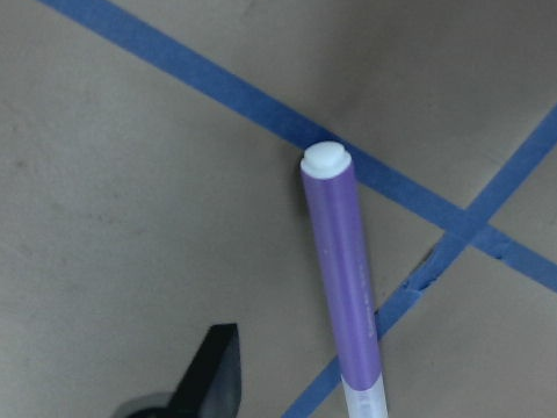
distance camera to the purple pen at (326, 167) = 16.0 cm
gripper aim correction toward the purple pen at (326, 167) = 2.1 cm to the left; 4.9 cm up
